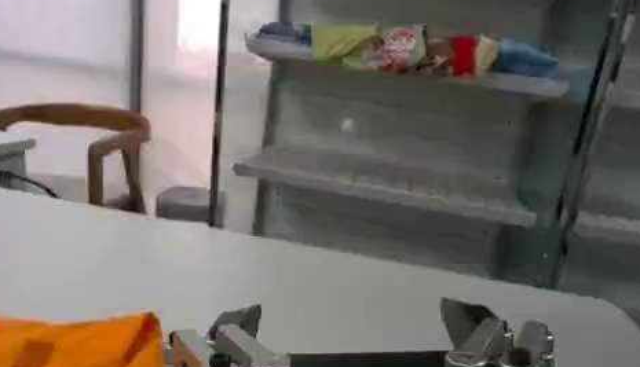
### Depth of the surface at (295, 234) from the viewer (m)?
Approximately 1.78 m

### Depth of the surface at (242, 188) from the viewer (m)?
Approximately 1.56 m

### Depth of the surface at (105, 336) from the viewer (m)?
Approximately 0.40 m

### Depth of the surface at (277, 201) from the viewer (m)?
Approximately 1.77 m

